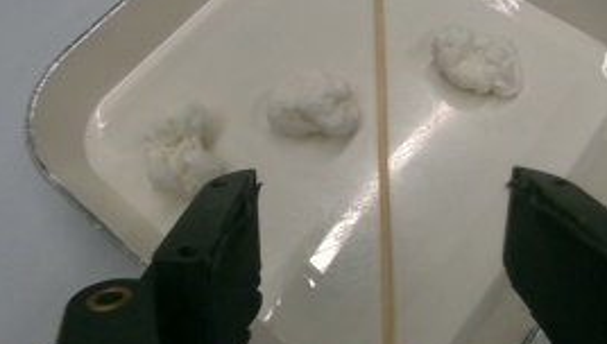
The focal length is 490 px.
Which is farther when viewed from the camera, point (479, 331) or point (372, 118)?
point (372, 118)

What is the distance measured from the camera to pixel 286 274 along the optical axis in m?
0.135

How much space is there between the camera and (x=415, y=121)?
149mm

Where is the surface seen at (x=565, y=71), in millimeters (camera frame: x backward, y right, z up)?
(-151, 83, 32)

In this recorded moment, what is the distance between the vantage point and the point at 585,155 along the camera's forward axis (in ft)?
0.456

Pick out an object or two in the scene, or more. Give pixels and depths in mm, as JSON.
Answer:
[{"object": "cotton tufts", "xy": [309, 107], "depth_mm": 139}, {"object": "thin wooden skewer", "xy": [383, 136], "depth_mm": 148}]

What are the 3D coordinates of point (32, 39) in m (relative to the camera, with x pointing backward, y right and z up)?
(-0.181, -0.096, 0.047)

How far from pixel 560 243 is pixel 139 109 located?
13.1cm

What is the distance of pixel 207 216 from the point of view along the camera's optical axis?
0.080m

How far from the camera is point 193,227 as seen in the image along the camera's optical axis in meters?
0.077

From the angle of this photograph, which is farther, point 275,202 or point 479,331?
point 275,202

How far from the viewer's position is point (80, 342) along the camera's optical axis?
0.059 meters

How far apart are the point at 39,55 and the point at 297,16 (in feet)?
0.302

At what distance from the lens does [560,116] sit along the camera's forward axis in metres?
0.145

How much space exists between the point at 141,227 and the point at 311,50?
77mm

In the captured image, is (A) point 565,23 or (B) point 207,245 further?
(A) point 565,23

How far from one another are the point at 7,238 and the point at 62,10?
0.086 metres

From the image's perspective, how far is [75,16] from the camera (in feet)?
0.601
